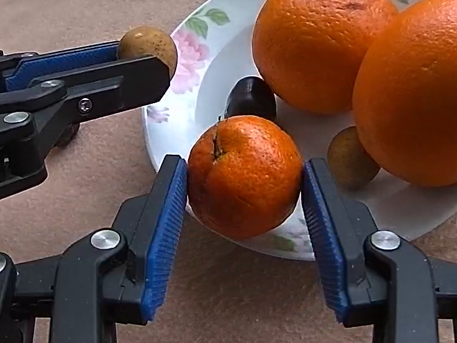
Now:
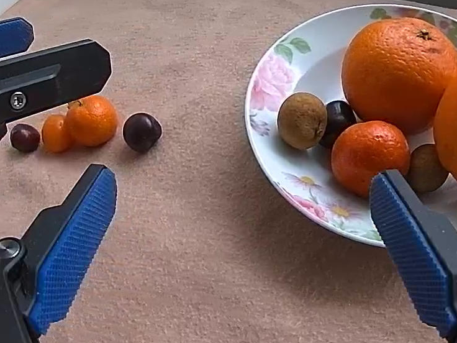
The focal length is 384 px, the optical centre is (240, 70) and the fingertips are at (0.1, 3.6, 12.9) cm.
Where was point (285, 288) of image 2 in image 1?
[187, 297]
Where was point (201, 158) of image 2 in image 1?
[116, 150]
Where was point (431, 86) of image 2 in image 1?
[351, 50]
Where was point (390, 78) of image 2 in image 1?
[297, 45]
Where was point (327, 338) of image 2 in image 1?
out of view
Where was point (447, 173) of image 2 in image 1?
[373, 159]
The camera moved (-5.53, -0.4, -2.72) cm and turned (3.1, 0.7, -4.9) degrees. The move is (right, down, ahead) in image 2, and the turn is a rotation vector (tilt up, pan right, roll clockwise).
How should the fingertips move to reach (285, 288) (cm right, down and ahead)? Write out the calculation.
In image 1: (187, 297)
Lens distortion: too large to triangulate
Depth ≈ 16.5 cm
Right of the camera ≈ 2.2 cm
Down from the camera ≈ 10.7 cm
From the fingertips = (right, down, depth) - fingertips = (2.2, 10.7, 16.5) - (0.1, 3.6, 12.9) = (2.1, 7.1, 3.6) cm
Is that point where the fingertips would close? no
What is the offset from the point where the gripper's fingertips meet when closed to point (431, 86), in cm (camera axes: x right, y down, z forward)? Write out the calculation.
In image 1: (351, 50)
Lens distortion: too large to triangulate
Depth ≈ 18.0 cm
Right of the camera ≈ 9.9 cm
Down from the camera ≈ 0.8 cm
From the fingertips = (right, down, depth) - fingertips = (9.9, 0.8, 18.0) - (0.1, 3.6, 12.9) = (9.8, -2.8, 5.1) cm
Is that point where the fingertips would close? no
